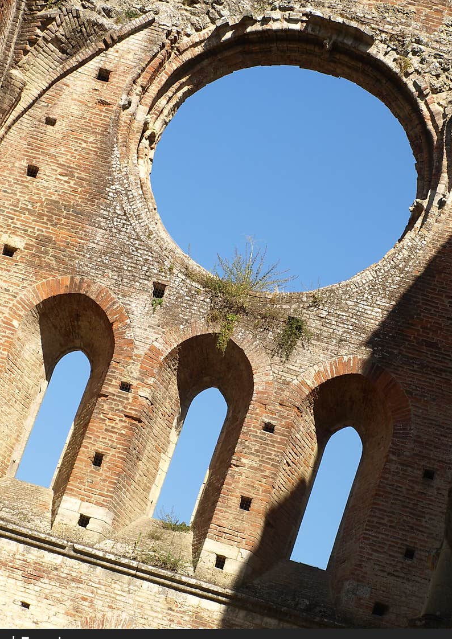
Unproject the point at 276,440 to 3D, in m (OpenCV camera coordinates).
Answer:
(0.72, 1.71, 15.89)

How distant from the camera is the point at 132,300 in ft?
54.2

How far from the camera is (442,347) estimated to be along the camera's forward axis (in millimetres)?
16482

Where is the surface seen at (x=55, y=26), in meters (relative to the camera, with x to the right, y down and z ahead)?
(-2.72, -4.67, 17.85)

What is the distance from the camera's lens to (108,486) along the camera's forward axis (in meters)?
15.5

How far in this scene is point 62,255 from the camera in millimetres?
16706

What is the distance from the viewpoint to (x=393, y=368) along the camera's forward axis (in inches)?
642

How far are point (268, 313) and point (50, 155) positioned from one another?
422 centimetres

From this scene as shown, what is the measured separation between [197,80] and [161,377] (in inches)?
214

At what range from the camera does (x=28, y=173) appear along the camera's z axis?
56.6 ft

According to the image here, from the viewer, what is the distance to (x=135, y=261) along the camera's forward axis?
16820mm

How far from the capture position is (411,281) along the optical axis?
17.0 m

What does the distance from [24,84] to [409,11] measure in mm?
6525

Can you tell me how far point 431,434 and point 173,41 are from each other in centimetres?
759

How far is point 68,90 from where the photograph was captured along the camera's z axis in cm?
1785

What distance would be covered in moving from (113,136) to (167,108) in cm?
132

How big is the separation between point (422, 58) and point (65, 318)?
23.8ft

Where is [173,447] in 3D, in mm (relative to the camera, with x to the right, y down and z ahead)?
(-781, 1905, 16646)
